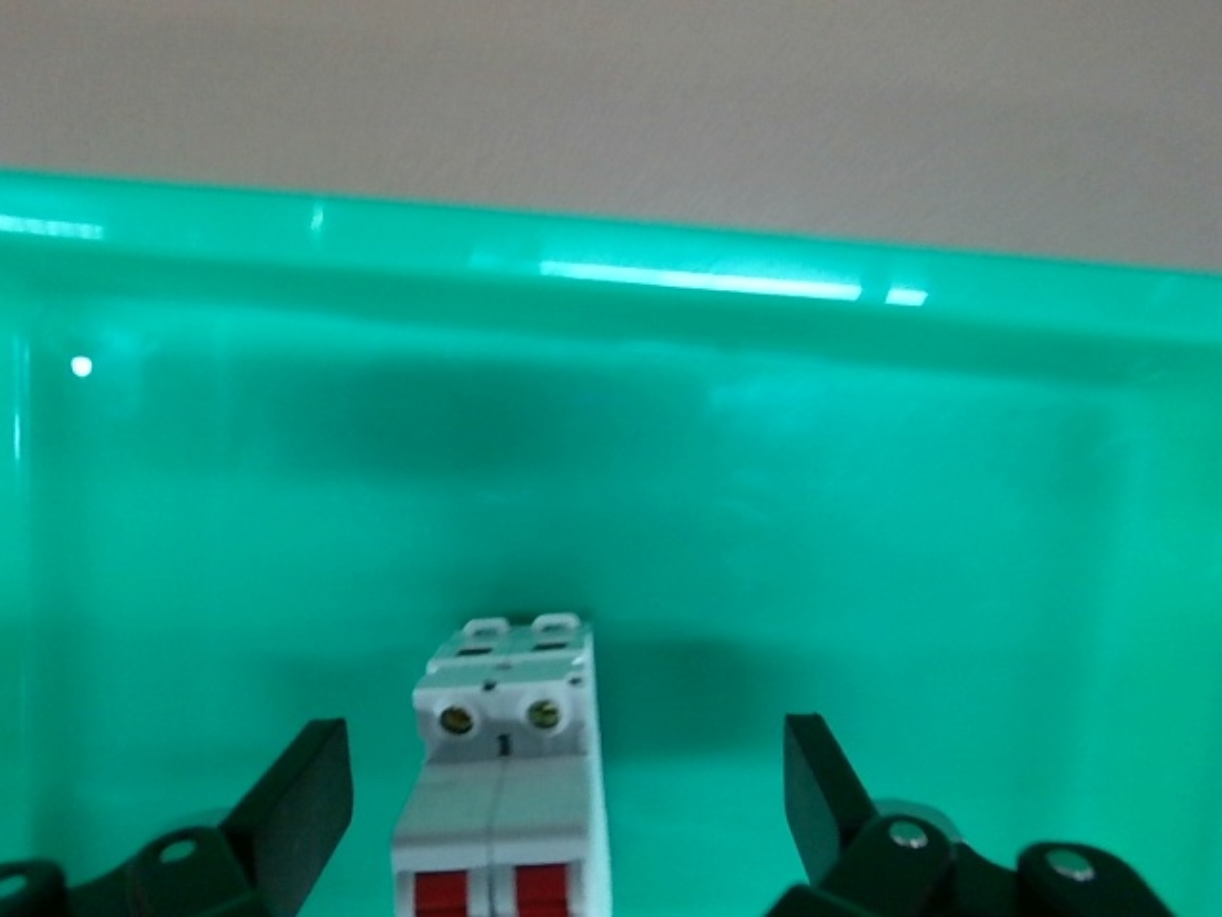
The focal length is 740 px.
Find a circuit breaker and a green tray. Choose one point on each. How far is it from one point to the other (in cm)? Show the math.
Circuit breaker: pixel (501, 767), depth ≈ 15.0 cm
Green tray: pixel (955, 497), depth ≈ 18.8 cm
Difference across the image ≈ 12.2 cm
Depth difference = 18.8 − 15.0 = 3.8 cm
Distance = √(difference across the image² + depth difference²) = √(12.2² + 3.8²) = 12.8 cm
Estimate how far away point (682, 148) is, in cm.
17.8
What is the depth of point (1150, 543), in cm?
18.4
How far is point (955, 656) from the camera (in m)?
0.193
